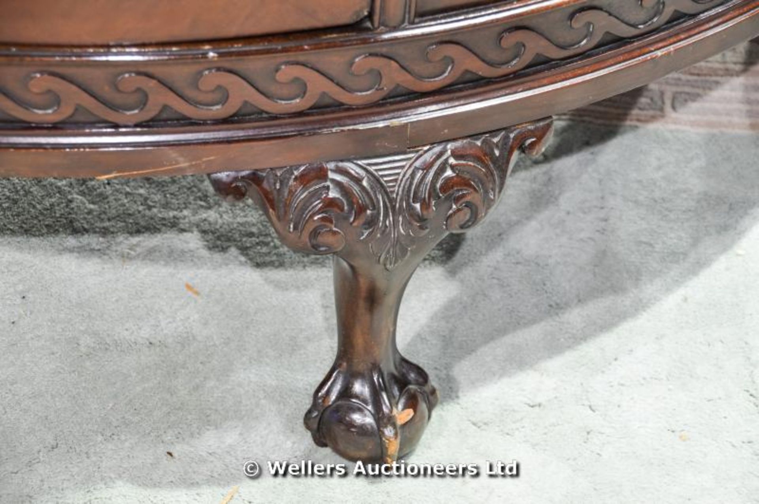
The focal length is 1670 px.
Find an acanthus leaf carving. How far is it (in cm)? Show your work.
Pixel: (380, 211)
Opposite edges: (222, 193), (541, 147)
Size in pixels = sqrt((541 - 222)^2 + (193 - 147)^2) = 322 px
True size ≈ 18.7 cm
Distance from the camera = focal length * true size / size in pixels = 1670 * 18.7 / 322 = 97.0 cm
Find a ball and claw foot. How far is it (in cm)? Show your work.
Pixel: (379, 268)
Opposite edges: (340, 453), (404, 158)
Size in pixels = sqrt((404 - 340)^2 + (453 - 158)^2) = 302 px
True size ≈ 17.8 cm
Distance from the camera = focal length * true size / size in pixels = 1670 * 17.8 / 302 = 98.4 cm
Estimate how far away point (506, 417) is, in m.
1.195
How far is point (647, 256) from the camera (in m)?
1.354
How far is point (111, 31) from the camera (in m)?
0.838
